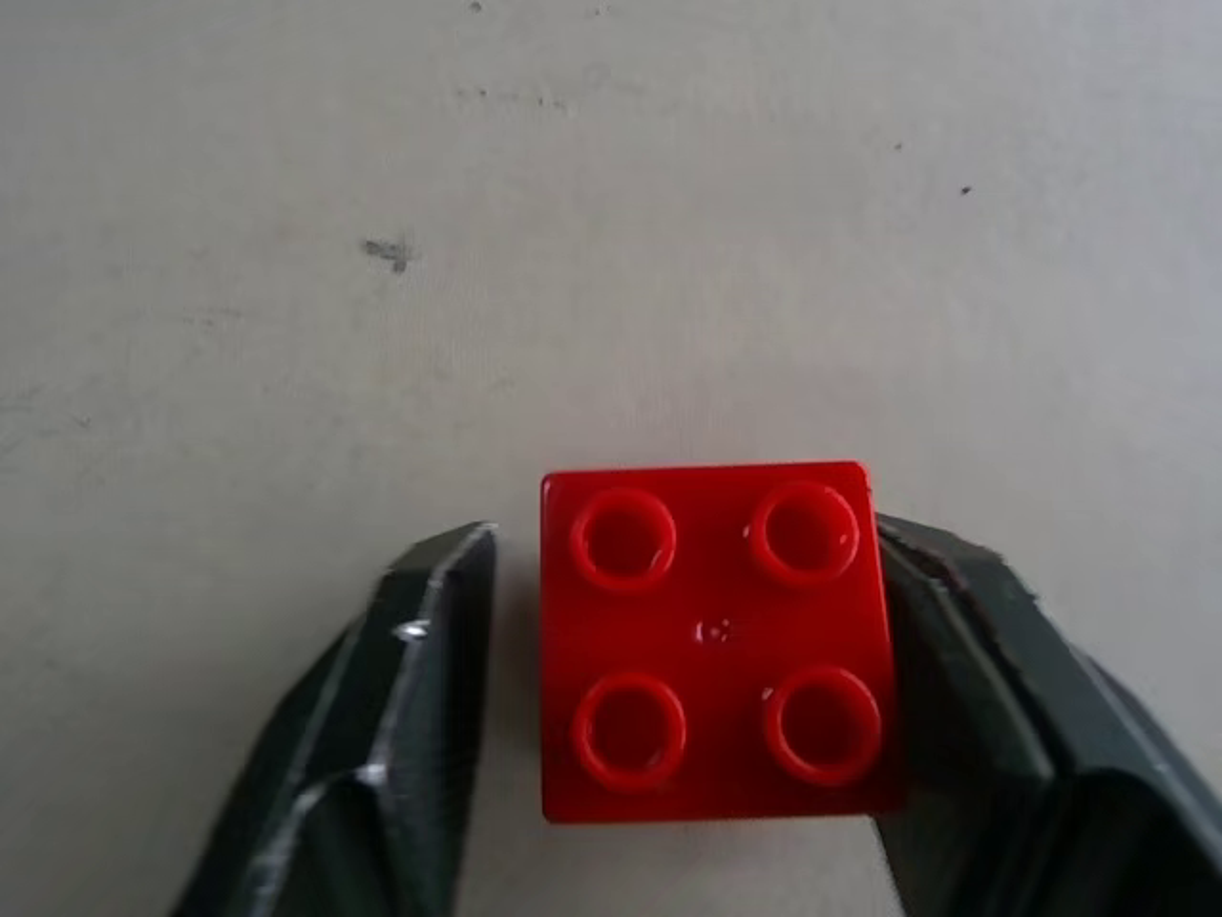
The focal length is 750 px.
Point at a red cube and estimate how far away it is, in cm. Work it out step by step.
Location: (718, 673)
Opposite edges: (712, 466), (723, 816)
Size in pixels = √((723 − 712)² + (816 − 466)²) = 350 px
Real size ≈ 3.4 cm
Distance from the camera = focal length × real size ÷ size in pixels = 750 × 3.4 ÷ 350 = 7.3 cm
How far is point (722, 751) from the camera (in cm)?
7.1
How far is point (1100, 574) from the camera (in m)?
0.099
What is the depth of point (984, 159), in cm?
12.2
